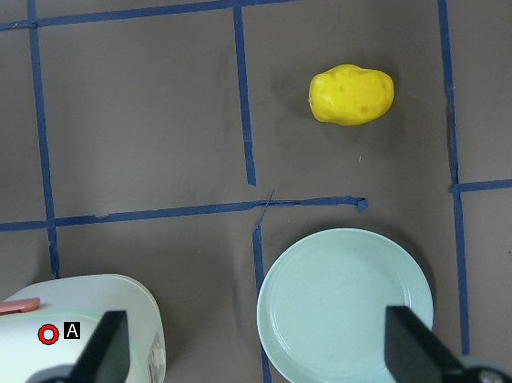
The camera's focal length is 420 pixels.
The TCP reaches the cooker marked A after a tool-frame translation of fifteen centimetres left, nine centimetres down and sixteen centimetres forward.
